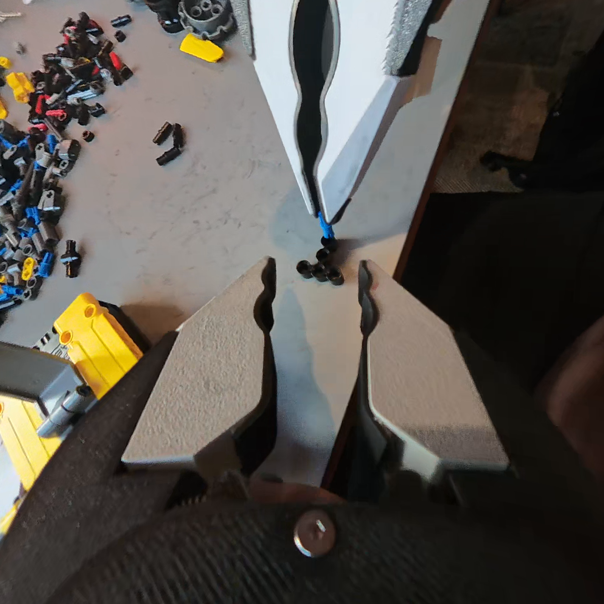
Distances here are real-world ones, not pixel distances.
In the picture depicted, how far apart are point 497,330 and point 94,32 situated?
0.38 metres

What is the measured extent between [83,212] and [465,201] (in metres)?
0.28

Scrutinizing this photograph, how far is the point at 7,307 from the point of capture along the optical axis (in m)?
0.23

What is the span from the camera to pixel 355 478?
0.517 feet

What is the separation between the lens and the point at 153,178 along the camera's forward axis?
225 mm

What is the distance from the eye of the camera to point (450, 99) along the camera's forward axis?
176mm

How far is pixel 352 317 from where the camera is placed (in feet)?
0.54

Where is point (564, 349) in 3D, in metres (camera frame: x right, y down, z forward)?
(0.164, 0.030, 0.205)

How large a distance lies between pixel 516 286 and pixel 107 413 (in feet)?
0.80

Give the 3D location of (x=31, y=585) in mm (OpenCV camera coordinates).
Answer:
(-38, 40, 51)

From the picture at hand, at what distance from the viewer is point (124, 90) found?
0.26 meters

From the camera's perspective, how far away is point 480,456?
2.47 inches

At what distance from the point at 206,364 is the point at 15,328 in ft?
0.70

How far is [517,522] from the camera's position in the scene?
53 millimetres

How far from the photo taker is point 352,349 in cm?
16.1

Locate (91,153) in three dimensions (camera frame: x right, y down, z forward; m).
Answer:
(-0.149, -0.105, 0.249)

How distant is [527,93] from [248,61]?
3.159 ft
